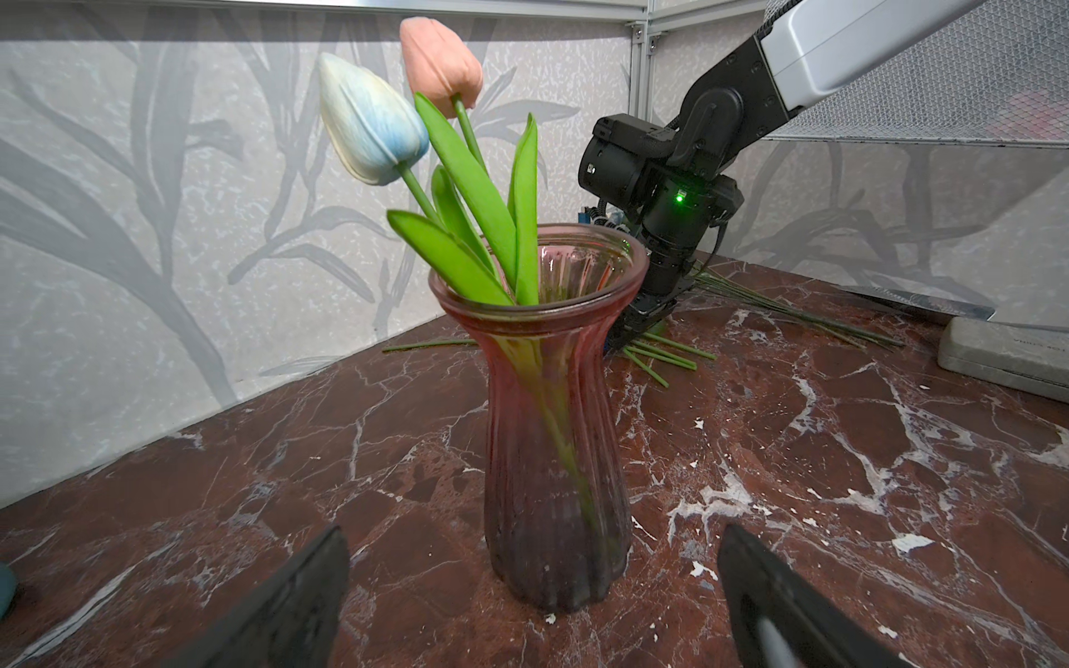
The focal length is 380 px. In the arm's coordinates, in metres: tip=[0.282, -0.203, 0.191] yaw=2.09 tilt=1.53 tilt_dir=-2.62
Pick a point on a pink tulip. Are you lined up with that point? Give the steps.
Pink tulip: pixel (443, 70)
Going straight down, the gripper lands: below the picture
Error right in the picture ≈ -0.030 m
Error up in the picture ≈ 0.138 m
Picture right, in the arm's axes = (cos(yaw), sin(yaw)) = (cos(2.09), sin(2.09)) = (-0.496, 0.868)
Picture up, in the arm's axes = (-sin(yaw), cos(yaw)) = (-0.868, -0.496)
Move = error right × picture right + error up × picture up = -0.030 × (-0.496, 0.868) + 0.138 × (-0.868, -0.496) = (-0.105, -0.094) m
Goal = tip + move = (0.282, -0.203) + (-0.105, -0.094) = (0.177, -0.297) m
Distance to move = √((-0.105)² + (-0.094)²) = 0.141 m
Lined up (within 0.02 m)? 0.141 ≥ 0.02, so no
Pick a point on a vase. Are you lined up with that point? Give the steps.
Vase: pixel (554, 506)
Going straight down, the gripper lands: below the picture
Error right in the picture ≈ 0.004 m
Error up in the picture ≈ 0.078 m
Picture right, in the arm's axes = (cos(yaw), sin(yaw)) = (cos(2.09), sin(2.09)) = (-0.496, 0.868)
Picture up, in the arm's axes = (-sin(yaw), cos(yaw)) = (-0.868, -0.496)
Move = error right × picture right + error up × picture up = 0.004 × (-0.496, 0.868) + 0.078 × (-0.868, -0.496) = (-0.070, -0.035) m
Goal = tip + move = (0.282, -0.203) + (-0.070, -0.035) = (0.212, -0.238) m
Distance to move = √((-0.070)² + (-0.035)²) = 0.078 m
Lined up (within 0.02 m)? 0.078 ≥ 0.02, so no
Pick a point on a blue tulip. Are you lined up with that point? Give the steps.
Blue tulip: pixel (376, 131)
Going straight down, the gripper lands: below the picture
Error right in the picture ≈ -0.050 m
Error up in the picture ≈ 0.098 m
Picture right, in the arm's axes = (cos(yaw), sin(yaw)) = (cos(2.09), sin(2.09)) = (-0.496, 0.868)
Picture up, in the arm's axes = (-sin(yaw), cos(yaw)) = (-0.868, -0.496)
Move = error right × picture right + error up × picture up = -0.050 × (-0.496, 0.868) + 0.098 × (-0.868, -0.496) = (-0.060, -0.092) m
Goal = tip + move = (0.282, -0.203) + (-0.060, -0.092) = (0.222, -0.295) m
Distance to move = √((-0.060)² + (-0.092)²) = 0.110 m
Lined up (within 0.02 m)? 0.110 ≥ 0.02, so no
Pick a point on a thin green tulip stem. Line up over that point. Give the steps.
Thin green tulip stem: pixel (458, 103)
Going straight down, the gripper lands: below the picture
Error right in the picture ≈ -0.026 m
Error up in the picture ≈ 0.145 m
Picture right, in the arm's axes = (cos(yaw), sin(yaw)) = (cos(2.09), sin(2.09)) = (-0.496, 0.868)
Picture up, in the arm's axes = (-sin(yaw), cos(yaw)) = (-0.868, -0.496)
Move = error right × picture right + error up × picture up = -0.026 × (-0.496, 0.868) + 0.145 × (-0.868, -0.496) = (-0.113, -0.094) m
Goal = tip + move = (0.282, -0.203) + (-0.113, -0.094) = (0.169, -0.297) m
Distance to move = √((-0.113)² + (-0.094)²) = 0.147 m
Lined up to begin with (within 0.02 m)? 0.147 ≥ 0.02, so no
